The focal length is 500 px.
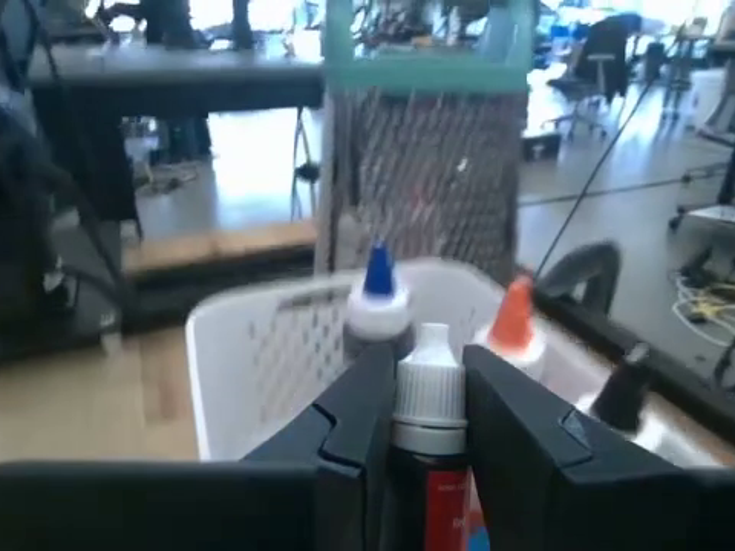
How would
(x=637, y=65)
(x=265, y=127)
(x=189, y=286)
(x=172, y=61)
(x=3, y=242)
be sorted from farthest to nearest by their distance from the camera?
1. (x=637, y=65)
2. (x=265, y=127)
3. (x=172, y=61)
4. (x=189, y=286)
5. (x=3, y=242)

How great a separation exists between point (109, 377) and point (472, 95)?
0.931 feet

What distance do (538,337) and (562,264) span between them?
0.726ft

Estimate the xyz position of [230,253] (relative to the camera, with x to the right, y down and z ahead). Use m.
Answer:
(-0.134, -0.022, 0.493)

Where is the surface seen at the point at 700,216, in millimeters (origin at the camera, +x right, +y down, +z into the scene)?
(1795, -318, 2588)

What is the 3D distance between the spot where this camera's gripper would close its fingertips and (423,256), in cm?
20.4

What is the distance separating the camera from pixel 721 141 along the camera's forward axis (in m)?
3.73

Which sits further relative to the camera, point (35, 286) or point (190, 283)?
point (190, 283)

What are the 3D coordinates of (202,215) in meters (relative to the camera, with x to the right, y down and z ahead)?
(-0.925, -0.341, 2.846)

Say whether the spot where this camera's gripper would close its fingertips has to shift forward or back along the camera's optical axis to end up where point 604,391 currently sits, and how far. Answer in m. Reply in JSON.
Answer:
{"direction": "forward", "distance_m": 0.041}

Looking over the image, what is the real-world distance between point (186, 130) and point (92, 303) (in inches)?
141.14

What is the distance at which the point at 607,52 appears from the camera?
14.528 feet

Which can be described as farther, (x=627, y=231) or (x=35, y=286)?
(x=627, y=231)

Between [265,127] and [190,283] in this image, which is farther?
[265,127]

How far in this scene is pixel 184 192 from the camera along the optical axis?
317.4 centimetres

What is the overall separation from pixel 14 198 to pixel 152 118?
430mm

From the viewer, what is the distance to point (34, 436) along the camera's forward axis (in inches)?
11.00

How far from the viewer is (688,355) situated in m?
1.72

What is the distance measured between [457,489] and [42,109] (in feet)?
2.28

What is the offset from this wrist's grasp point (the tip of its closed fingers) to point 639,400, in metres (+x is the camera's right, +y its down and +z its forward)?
(0.065, 0.018, 0.035)

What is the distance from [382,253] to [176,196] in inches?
123.79

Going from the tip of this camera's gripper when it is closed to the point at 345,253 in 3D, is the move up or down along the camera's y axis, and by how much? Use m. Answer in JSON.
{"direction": "up", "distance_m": 0.032}

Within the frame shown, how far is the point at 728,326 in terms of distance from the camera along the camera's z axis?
6.050 feet

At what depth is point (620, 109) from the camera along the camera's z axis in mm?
4544

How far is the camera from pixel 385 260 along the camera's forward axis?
216 millimetres

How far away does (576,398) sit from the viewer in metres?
0.20

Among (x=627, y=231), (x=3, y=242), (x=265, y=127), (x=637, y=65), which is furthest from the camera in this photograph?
(x=637, y=65)
